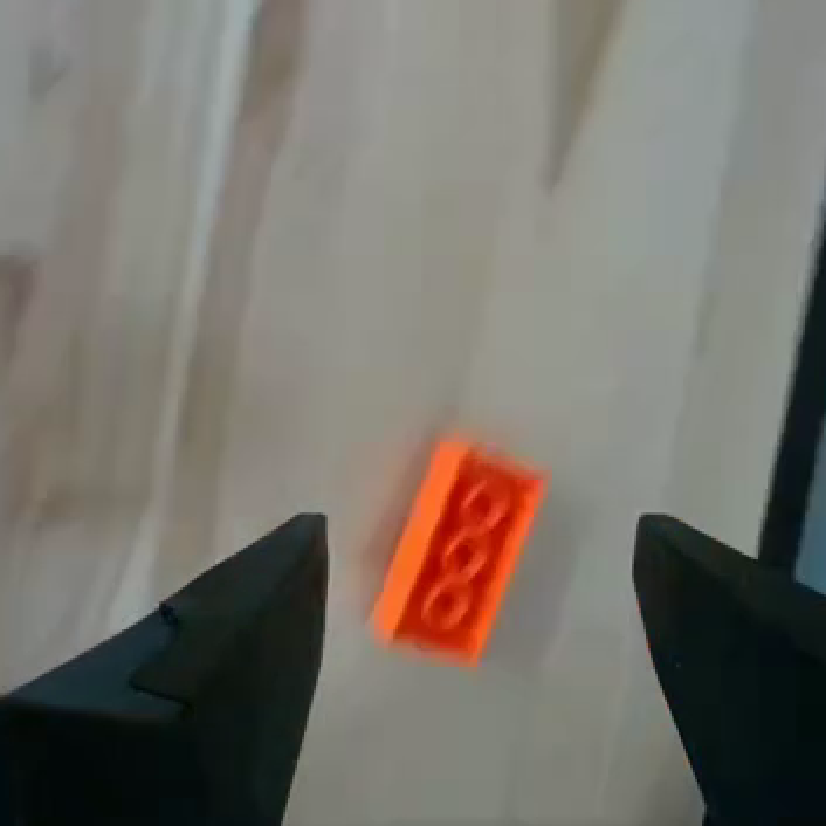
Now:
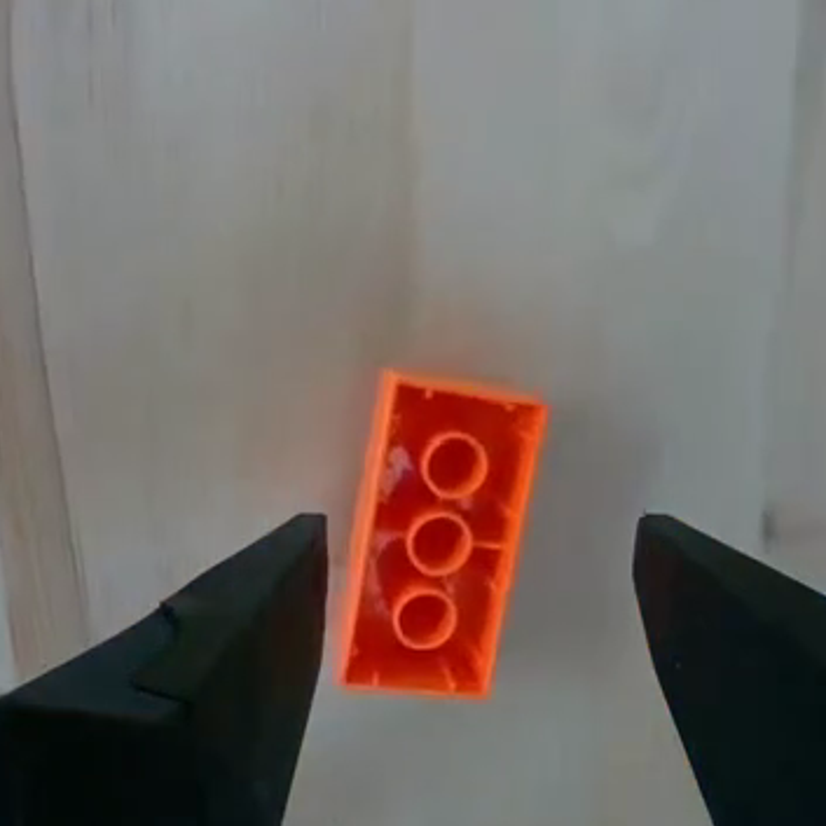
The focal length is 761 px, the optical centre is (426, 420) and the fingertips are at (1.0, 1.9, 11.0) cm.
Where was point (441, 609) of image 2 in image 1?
[453, 603]
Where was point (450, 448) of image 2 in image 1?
[481, 496]
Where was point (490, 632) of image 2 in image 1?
[484, 624]
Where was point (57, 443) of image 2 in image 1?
[222, 446]
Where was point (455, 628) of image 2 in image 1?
[462, 617]
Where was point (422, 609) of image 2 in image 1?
[440, 602]
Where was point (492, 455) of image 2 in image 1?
[505, 507]
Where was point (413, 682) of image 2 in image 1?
[434, 649]
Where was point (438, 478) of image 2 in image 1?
[471, 514]
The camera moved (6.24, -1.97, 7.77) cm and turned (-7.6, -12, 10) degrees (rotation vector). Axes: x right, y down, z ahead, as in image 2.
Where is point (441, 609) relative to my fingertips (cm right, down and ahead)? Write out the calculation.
In image 1: (453, 603)
Lens distortion: small
Without the rotation = (453, 603) rotated by (7.6, 12, -10) degrees = (637, 482)
Disparity in x = 637 - 441 = 196 px
Pixels from centre = 637 - 426 = 211 px
Depth = (focal length * move right - pixels from centre * move ahead) / disparity = (761 * 6.24 - 211 * 7.77) / 196 = (4748.64 - 1639.47) / 196 = 3109.17 / 196 = 15.9 cm
Right of the camera = (x - centre x) * depth / focal length = (441 - 426) * 15.9 / 761 = 0.3 cm
Down from the camera = (y - centre y) * depth / focal length = (609 - 420) * 15.9 / 761 = 3.9 cm
Offset = (right, down, depth) - fingertips = (0.3, 3.9, 15.9) - (1.0, 1.9, 11.0) = (-0.7, 2.0, 4.9) cm
Would the fingertips close on that exact spot? no
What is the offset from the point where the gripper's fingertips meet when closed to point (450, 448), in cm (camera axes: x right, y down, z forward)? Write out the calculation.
In image 1: (481, 496)
Lens distortion: small
Without the rotation = (481, 496) rotated by (7.6, 12, -10) degrees = (649, 371)
Disparity in x = 649 - 450 = 199 px
Pixels from centre = 649 - 426 = 223 px
Depth = (focal length * move right - pixels from centre * move ahead) / disparity = (761 * 6.24 - 223 * 7.77) / 199 = (4748.64 - 1732.71) / 199 = 3015.93 / 199 = 15.2 cm
Right of the camera = (x - centre x) * depth / focal length = (450 - 426) * 15.2 / 761 = 0.5 cm
Down from the camera = (y - centre y) * depth / focal length = (448 - 420) * 15.2 / 761 = 0.6 cm
Offset = (right, down, depth) - fingertips = (0.5, 0.6, 15.2) - (1.0, 1.9, 11.0) = (-0.5, -1.3, 4.2) cm
Would the fingertips close on that exact spot? no
